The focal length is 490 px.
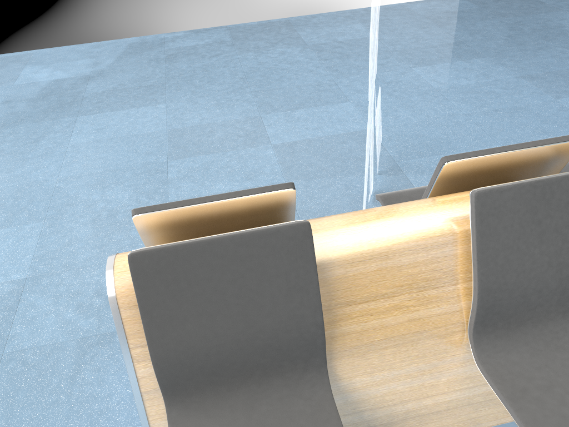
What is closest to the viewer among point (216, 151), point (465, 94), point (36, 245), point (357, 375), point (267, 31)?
point (357, 375)

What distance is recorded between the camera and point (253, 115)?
390 centimetres

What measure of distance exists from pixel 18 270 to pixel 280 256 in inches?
75.0

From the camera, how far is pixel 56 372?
2.08m

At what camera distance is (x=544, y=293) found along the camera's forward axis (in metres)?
1.51

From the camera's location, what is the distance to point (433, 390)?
1.63m

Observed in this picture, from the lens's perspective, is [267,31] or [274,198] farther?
[267,31]

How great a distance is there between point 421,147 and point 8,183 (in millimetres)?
2804

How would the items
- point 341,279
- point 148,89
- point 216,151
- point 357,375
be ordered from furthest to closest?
point 148,89, point 216,151, point 357,375, point 341,279

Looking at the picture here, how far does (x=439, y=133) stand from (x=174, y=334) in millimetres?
2708

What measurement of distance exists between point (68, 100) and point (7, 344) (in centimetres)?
280

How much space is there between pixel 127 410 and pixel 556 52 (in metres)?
4.65

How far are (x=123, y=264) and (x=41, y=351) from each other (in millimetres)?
1086

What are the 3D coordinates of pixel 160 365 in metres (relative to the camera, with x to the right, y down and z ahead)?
(-0.34, 0.42, 1.36)

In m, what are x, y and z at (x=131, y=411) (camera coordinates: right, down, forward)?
(-0.59, 0.76, 1.91)

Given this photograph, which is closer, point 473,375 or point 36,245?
point 473,375

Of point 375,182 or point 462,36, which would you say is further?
point 462,36

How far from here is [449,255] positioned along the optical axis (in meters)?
1.50

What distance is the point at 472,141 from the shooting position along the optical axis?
3361mm

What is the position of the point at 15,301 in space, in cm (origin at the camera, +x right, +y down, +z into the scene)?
(-133, 43, 243)

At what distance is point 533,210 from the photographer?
143 centimetres

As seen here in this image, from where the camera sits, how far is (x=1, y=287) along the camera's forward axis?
2.52 m

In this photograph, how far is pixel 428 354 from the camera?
5.20 ft
